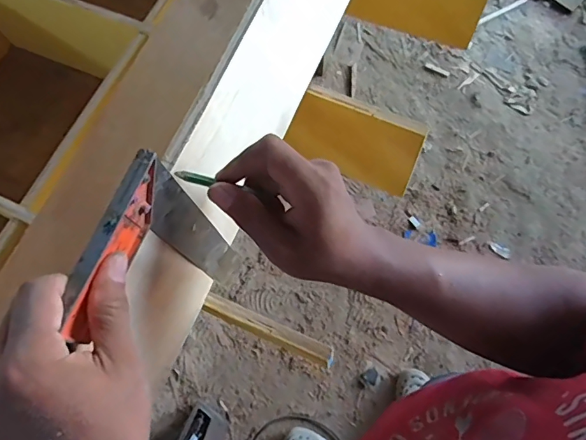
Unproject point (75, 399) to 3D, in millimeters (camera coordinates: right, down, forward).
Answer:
(-111, 91, 237)

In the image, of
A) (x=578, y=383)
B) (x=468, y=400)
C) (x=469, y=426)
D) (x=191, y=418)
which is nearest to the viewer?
(x=578, y=383)

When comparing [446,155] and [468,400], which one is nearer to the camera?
[468,400]

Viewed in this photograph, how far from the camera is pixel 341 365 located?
151.1 centimetres

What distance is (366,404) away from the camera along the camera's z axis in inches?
57.98

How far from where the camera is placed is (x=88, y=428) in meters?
0.24

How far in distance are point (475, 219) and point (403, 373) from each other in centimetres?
59.8

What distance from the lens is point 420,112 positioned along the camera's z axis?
177.8 cm

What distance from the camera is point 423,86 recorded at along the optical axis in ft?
5.93

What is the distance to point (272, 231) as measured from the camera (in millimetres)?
338

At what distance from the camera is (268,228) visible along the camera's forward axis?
0.34 m

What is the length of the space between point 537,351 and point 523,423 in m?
0.12

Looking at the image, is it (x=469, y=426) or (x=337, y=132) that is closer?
(x=469, y=426)

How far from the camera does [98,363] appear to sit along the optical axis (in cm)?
26.2

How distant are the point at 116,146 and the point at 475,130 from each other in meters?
1.47

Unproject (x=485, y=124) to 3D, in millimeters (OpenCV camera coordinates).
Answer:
(715, -357, 1722)

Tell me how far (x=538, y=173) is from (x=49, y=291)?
1739 mm

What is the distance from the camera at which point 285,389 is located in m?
1.50

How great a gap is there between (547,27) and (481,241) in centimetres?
96.5

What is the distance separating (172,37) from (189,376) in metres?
1.17

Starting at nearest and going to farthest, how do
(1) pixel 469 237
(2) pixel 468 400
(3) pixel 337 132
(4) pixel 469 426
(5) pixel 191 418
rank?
(4) pixel 469 426 < (2) pixel 468 400 < (3) pixel 337 132 < (5) pixel 191 418 < (1) pixel 469 237

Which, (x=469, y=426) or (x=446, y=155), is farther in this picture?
(x=446, y=155)

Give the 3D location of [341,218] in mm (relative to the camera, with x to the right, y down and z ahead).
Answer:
(35, -1, 332)
